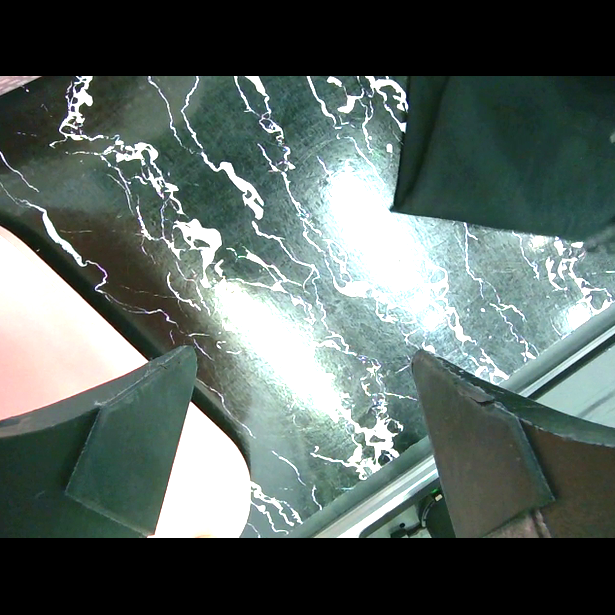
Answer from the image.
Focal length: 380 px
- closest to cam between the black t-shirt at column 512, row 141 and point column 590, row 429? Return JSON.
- {"answer": "point column 590, row 429"}
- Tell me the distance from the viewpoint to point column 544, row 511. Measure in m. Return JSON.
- {"answer_m": 0.069}
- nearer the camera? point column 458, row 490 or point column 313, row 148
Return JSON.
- {"answer": "point column 458, row 490"}
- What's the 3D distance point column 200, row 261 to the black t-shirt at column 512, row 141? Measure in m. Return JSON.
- {"answer_m": 0.288}
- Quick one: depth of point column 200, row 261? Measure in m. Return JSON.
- {"answer_m": 0.320}
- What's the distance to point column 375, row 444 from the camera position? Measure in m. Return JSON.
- {"answer_m": 0.385}
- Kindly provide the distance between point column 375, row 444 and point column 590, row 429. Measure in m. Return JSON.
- {"answer_m": 0.332}
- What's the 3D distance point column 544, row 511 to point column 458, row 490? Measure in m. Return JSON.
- {"answer_m": 0.041}
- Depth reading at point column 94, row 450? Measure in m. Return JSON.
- {"answer_m": 0.080}
